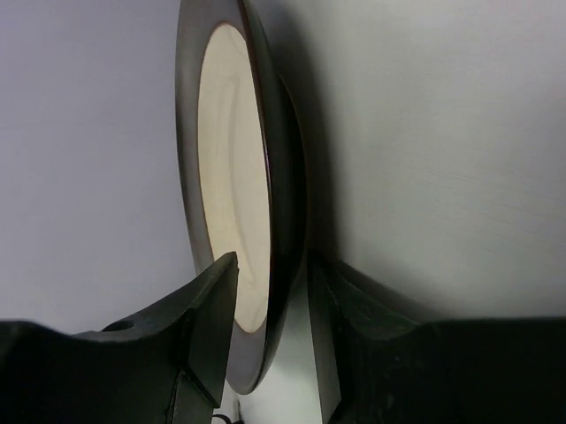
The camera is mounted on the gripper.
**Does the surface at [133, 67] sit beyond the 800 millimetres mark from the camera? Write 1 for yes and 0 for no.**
0

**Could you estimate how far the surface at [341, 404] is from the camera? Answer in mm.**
64 millimetres

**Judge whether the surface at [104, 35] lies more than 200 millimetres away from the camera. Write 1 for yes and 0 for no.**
1

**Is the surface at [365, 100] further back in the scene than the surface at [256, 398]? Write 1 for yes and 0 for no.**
0

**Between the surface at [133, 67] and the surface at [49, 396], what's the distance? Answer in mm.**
418 millimetres

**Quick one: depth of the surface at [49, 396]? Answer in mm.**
36 millimetres

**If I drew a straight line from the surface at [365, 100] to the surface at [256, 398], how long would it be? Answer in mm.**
269 millimetres

